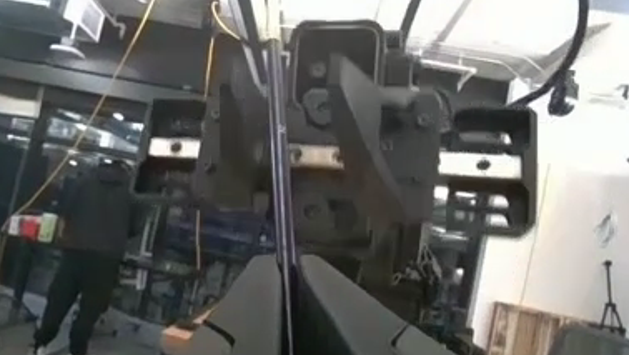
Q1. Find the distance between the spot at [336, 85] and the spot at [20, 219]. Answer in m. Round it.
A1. 4.17 meters.

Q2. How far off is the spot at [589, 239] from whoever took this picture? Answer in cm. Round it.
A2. 480 centimeters.

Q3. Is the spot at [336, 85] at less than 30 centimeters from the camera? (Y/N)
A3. Y.

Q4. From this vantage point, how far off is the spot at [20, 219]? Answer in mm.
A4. 3724 millimeters.

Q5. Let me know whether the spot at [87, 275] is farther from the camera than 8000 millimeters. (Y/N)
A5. N.

